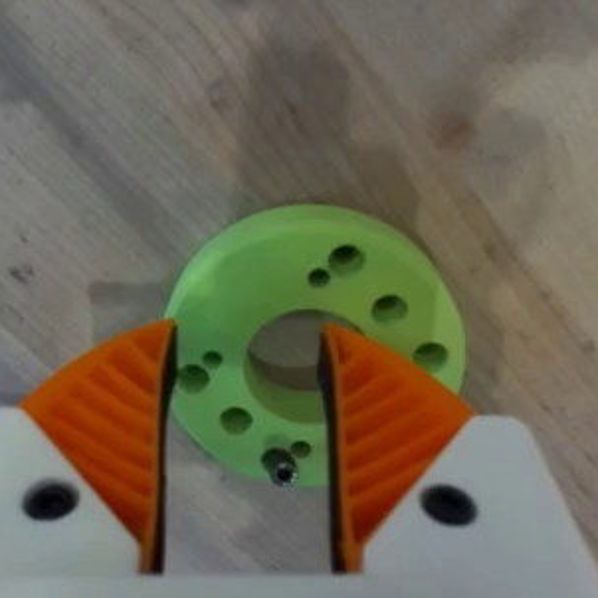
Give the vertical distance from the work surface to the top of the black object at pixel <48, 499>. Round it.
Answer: 0.13 metres
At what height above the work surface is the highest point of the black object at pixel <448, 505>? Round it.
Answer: 0.13 metres
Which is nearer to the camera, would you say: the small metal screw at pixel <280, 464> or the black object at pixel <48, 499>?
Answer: the black object
